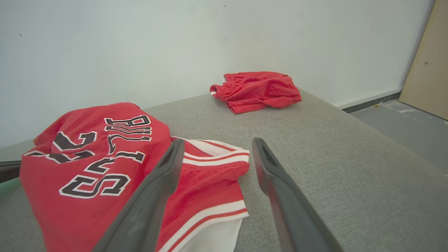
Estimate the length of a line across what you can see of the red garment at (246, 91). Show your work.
True span ≈ 16.7 cm
Edge pixels: (212, 95), (295, 87)
Span in the image = sqrt((295 - 212)^2 + (95 - 87)^2) = 83 px
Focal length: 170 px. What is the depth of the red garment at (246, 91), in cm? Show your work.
Depth = focal length * true span / span in the image = 170 * 16.7 / 83 = 34.2 cm
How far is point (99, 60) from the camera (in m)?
0.494
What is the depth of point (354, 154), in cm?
22.5
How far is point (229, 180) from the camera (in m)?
0.194
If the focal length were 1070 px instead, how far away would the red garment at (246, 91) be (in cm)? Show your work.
Depth = focal length * true span / span in the image = 1070 * 16.7 / 83 = 215.3 cm
